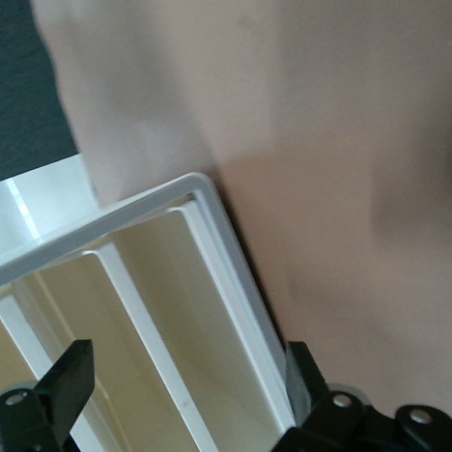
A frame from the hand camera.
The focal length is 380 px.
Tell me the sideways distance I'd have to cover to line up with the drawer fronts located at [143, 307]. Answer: The lateral offset of the drawer fronts located at [143, 307] from the gripper fingertips is 1.5 inches left.
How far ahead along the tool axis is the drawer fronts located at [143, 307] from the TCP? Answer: The axial distance from the jaws to the drawer fronts located at [143, 307] is 3.7 inches.
